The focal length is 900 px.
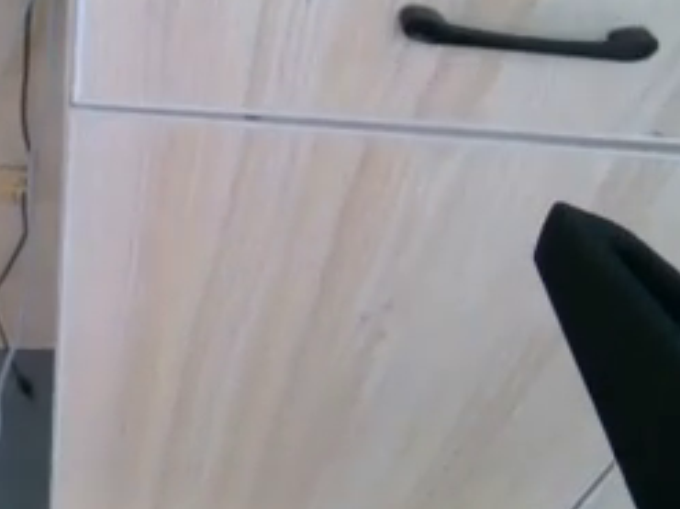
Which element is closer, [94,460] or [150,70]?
[150,70]

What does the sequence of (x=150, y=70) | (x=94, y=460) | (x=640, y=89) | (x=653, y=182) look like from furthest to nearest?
(x=94, y=460), (x=653, y=182), (x=640, y=89), (x=150, y=70)

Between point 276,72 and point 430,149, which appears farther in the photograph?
point 430,149

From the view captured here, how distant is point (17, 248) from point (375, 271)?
74.4cm

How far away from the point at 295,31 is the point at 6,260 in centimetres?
85.8

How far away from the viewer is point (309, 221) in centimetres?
58.9

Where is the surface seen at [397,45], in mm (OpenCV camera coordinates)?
(29, -110, 510)

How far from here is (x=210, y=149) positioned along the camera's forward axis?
1.759 feet

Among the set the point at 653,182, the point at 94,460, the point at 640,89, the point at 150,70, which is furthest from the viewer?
the point at 94,460

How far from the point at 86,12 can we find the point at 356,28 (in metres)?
0.14

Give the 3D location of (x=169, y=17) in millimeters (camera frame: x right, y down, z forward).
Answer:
(-86, -122, 473)

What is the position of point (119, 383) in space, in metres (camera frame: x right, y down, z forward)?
(-0.161, 0.096, 0.675)

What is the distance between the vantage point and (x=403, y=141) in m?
0.56

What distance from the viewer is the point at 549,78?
0.54m

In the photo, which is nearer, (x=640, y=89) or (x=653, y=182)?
(x=640, y=89)

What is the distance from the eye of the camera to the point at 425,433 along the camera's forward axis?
2.521ft

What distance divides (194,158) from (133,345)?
173mm

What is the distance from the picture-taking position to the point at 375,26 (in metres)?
0.50

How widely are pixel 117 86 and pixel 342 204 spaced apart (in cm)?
16.1

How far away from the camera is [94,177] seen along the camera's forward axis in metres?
0.53

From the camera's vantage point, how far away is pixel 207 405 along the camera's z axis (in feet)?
2.32

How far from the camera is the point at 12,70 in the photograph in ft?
3.35

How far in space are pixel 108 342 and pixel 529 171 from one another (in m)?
0.29
